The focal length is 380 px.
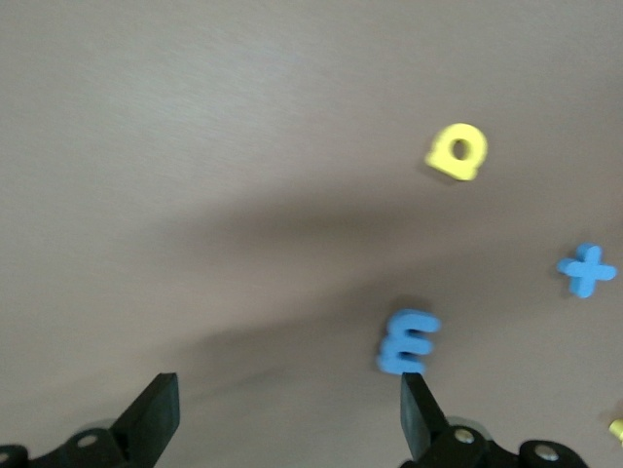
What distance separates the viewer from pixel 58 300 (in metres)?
0.189

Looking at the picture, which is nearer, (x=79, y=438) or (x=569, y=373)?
(x=79, y=438)

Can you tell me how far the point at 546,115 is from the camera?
195 mm

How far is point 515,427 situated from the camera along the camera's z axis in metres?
0.229

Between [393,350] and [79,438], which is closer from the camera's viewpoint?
[79,438]

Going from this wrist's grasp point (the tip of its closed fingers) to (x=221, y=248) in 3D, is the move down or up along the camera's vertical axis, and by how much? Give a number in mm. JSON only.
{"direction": "up", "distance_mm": 57}

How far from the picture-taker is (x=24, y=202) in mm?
178

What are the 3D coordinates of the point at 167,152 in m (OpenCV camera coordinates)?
(-0.070, -0.041, 0.180)

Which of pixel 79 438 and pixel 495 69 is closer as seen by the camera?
pixel 79 438

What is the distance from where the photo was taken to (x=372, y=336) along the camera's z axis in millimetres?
209

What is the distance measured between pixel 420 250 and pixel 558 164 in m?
0.088

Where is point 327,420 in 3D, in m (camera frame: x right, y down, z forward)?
(0.007, 0.105, 0.216)

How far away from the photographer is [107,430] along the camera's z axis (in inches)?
4.31

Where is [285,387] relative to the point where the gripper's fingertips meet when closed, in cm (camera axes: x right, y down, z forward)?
(-0.6, 2.1, 4.5)

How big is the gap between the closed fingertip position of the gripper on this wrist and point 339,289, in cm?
5.7

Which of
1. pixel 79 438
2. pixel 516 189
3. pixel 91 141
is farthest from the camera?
pixel 516 189

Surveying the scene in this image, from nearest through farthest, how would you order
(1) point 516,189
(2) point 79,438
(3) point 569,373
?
(2) point 79,438
(1) point 516,189
(3) point 569,373

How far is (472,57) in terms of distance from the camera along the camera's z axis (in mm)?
185

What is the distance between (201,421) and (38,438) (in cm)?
8.6

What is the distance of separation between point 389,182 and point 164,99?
116 mm

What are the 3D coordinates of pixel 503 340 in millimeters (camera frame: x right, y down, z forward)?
(110, 59, 217)

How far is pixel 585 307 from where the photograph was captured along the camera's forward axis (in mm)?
220

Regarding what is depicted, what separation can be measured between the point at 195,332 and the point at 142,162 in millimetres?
90

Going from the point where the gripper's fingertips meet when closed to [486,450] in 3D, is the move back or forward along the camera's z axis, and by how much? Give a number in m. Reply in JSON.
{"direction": "back", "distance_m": 0.065}

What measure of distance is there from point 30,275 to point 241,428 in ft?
0.446

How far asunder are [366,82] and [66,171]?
0.149 metres

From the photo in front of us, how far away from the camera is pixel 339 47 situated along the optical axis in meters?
0.178
